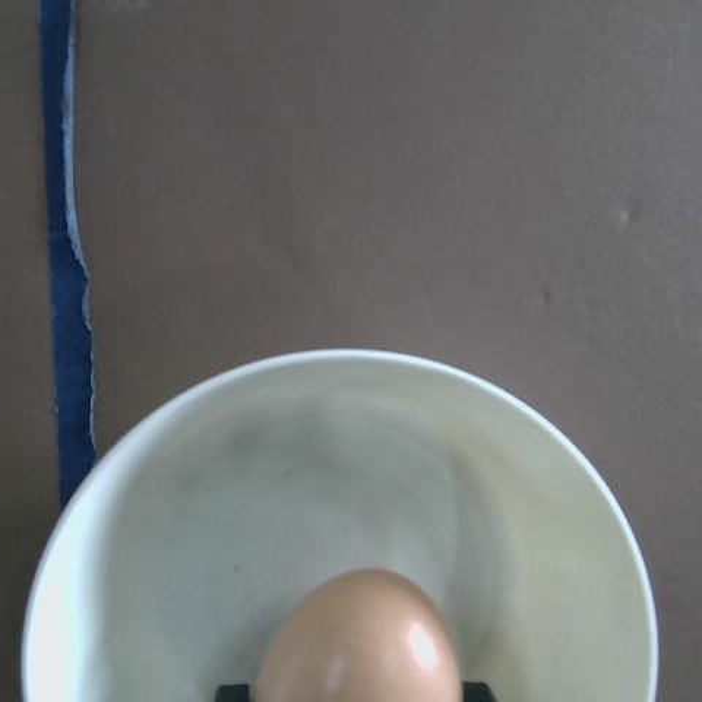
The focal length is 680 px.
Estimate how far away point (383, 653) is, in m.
0.149
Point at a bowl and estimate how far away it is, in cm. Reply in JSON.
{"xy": [145, 484], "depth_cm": 16.0}
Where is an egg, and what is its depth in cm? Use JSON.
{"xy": [348, 638], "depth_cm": 15.0}
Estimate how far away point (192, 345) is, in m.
0.171
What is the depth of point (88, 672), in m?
0.153
